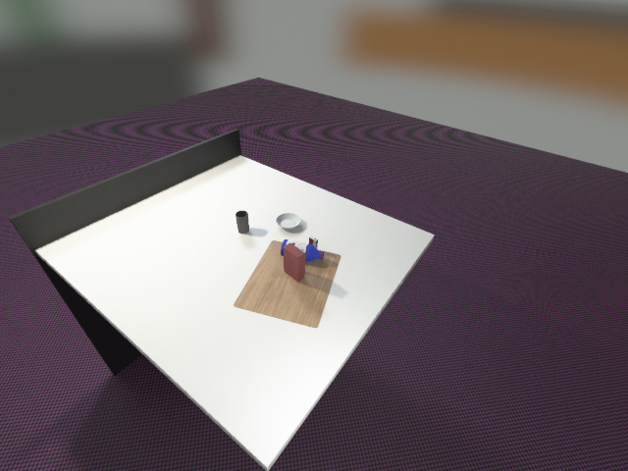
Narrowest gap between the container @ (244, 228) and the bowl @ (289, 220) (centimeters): 11.3 centimetres
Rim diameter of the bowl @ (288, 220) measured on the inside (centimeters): 10.2 centimetres
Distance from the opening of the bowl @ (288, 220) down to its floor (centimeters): 2.0 centimetres
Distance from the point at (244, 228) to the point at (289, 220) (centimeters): 20.3 centimetres
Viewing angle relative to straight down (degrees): 51°
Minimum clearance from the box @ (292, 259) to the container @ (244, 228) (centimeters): 26.9 centimetres
